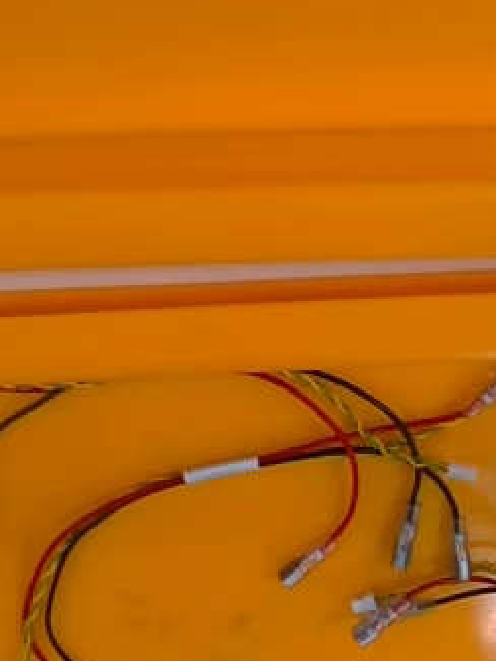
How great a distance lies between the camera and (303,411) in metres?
0.241

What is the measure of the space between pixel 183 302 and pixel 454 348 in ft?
0.186

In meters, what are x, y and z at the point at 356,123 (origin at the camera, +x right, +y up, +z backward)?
(0.028, 0.054, -0.216)

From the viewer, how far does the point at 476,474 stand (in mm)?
253

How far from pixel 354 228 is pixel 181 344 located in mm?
41

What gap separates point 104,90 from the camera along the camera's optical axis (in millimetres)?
206

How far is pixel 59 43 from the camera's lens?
202 mm

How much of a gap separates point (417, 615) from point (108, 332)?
167 millimetres

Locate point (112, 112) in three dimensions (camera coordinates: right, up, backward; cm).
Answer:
(-3.5, 5.6, -20.8)

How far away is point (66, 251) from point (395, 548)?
0.157 metres

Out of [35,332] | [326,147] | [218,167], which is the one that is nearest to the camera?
[35,332]

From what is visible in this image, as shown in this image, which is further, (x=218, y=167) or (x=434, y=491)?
(x=434, y=491)

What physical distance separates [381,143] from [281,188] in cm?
6.6

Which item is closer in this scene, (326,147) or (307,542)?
(326,147)

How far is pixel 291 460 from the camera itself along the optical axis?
0.804ft

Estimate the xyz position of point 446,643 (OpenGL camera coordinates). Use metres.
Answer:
(0.068, -0.107, -0.274)

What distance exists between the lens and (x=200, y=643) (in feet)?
0.871

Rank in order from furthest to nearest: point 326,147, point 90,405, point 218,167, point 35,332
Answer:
point 90,405, point 326,147, point 218,167, point 35,332

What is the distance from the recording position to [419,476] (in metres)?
0.250

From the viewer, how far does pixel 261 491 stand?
0.815ft

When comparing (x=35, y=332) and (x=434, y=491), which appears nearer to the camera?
(x=35, y=332)

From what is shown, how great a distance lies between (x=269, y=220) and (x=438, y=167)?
0.049 metres

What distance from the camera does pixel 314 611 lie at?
265mm
